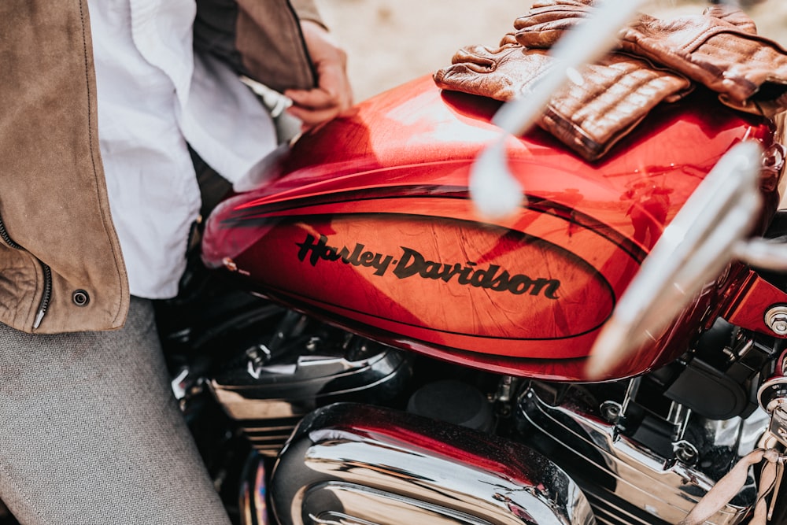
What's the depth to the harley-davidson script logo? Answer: 846mm
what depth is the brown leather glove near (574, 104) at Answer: 776mm
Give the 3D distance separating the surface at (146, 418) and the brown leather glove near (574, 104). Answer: 589mm
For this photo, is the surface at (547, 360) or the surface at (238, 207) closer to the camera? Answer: the surface at (547, 360)
